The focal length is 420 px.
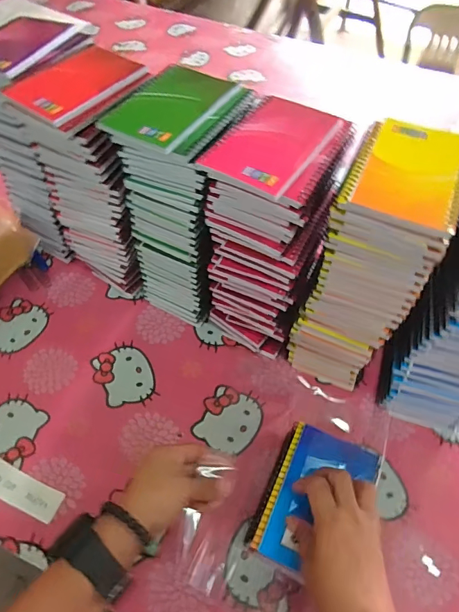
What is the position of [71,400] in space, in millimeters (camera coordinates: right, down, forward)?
(-196, 117, 520)

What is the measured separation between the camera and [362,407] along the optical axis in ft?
1.718

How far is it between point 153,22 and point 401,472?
1.200 metres

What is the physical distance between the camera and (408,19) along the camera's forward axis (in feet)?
7.065

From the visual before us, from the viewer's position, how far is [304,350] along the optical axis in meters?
0.528

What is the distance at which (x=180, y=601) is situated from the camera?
1.341 ft

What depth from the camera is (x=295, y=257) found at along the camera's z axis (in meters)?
0.410

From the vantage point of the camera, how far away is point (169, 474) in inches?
14.69

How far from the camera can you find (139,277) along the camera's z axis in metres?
0.594

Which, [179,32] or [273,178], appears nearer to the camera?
[273,178]

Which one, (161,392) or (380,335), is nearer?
(380,335)

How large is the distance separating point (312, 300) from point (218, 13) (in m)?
2.365

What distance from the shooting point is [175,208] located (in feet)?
1.435

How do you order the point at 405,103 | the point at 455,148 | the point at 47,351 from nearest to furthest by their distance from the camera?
the point at 455,148, the point at 47,351, the point at 405,103

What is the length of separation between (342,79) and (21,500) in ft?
3.488

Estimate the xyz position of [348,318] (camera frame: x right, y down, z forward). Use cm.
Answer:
(12.5, 1.3, 44.3)

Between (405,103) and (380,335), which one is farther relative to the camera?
(405,103)

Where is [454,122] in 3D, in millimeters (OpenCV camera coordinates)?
(470, -383, 879)

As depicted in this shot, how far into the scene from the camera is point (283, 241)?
398 mm

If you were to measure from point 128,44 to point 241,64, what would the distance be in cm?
28.0

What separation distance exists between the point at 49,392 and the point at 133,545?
260 millimetres

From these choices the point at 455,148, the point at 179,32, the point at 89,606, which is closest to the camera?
the point at 89,606

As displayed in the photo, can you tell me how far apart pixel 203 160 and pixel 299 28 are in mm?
2166
